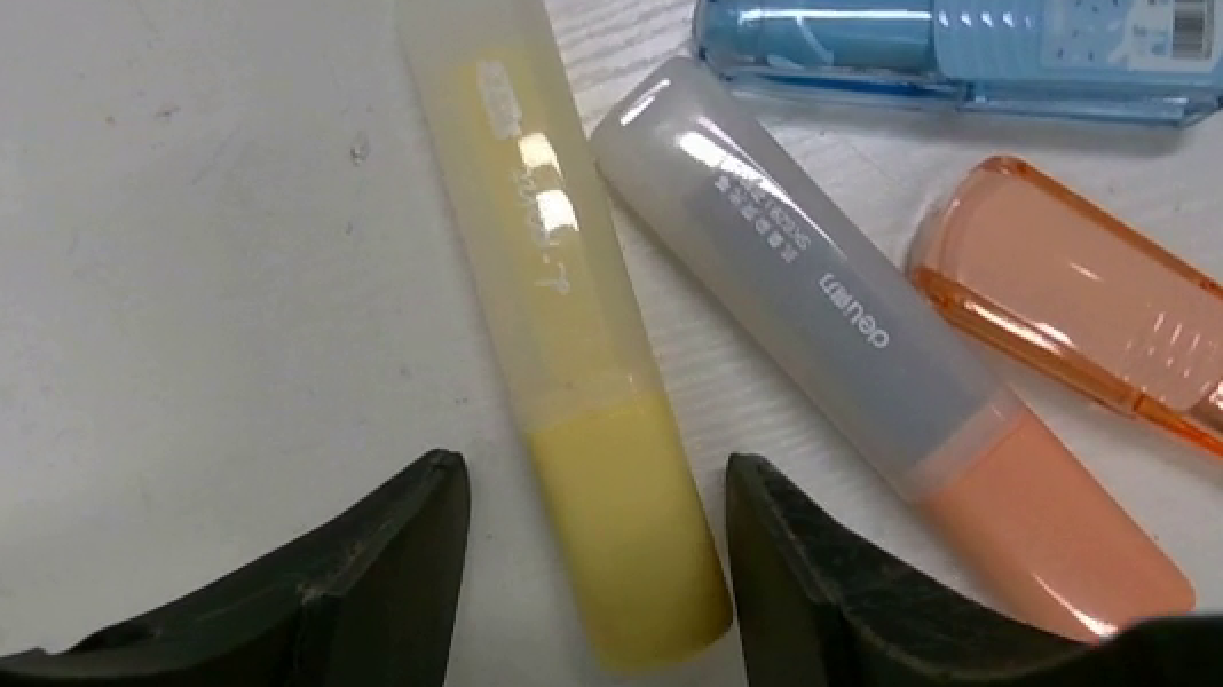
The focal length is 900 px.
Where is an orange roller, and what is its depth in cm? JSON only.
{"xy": [1139, 337], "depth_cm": 13.7}
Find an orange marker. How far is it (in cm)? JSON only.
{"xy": [853, 360], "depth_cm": 13.7}
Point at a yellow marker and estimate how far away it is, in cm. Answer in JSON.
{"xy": [555, 291], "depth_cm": 14.2}
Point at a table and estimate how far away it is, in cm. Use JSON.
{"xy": [120, 154], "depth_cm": 15.4}
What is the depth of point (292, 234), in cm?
15.3
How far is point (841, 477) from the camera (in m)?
0.151
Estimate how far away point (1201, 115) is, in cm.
14.0
